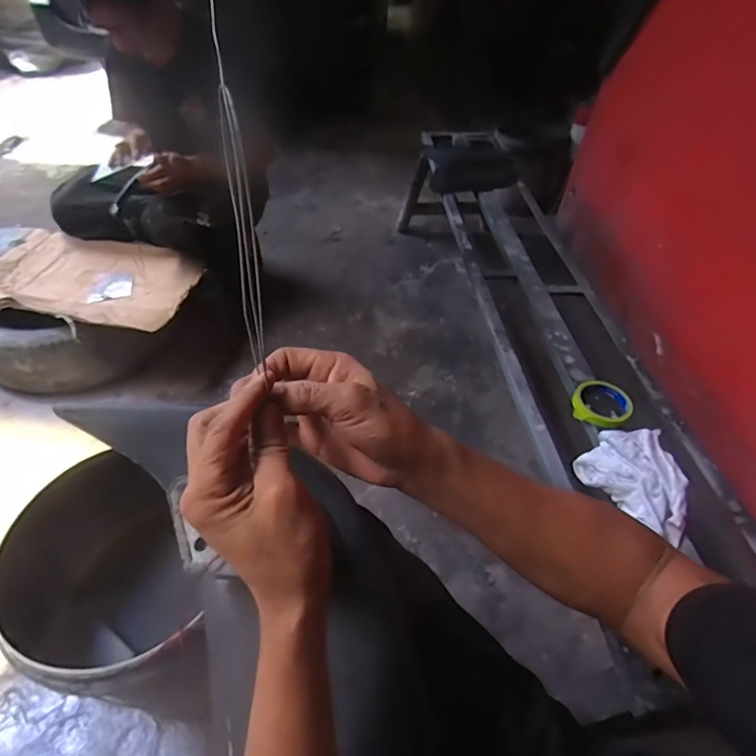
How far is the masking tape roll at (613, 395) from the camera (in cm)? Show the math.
Opposite edges: (571, 404), (633, 404)
True size ≈ 10.7 cm
Apparent size = 633 - 571 = 62 px
Focal length ≈ 460 px
Distance = focal length · true size / apparent size = 460 · 10.7 / 62 = 79.4 cm
